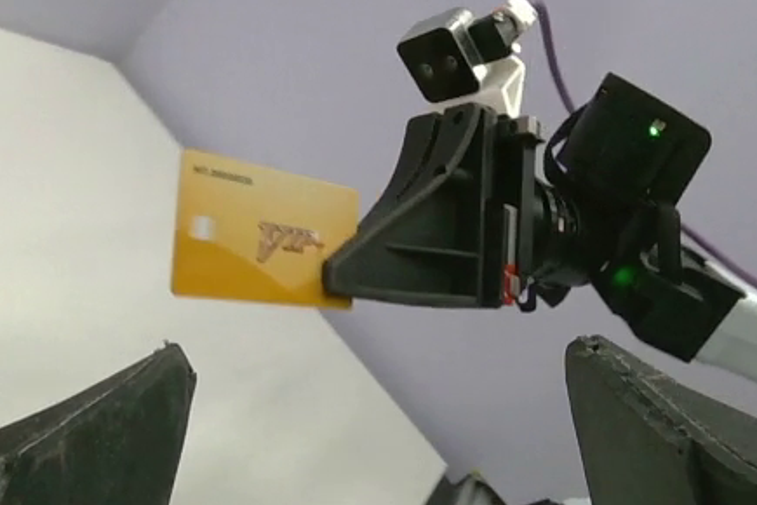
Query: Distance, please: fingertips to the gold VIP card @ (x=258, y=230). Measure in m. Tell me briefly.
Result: Measured at the fingertips, my distance to the gold VIP card @ (x=258, y=230) is 0.139 metres.
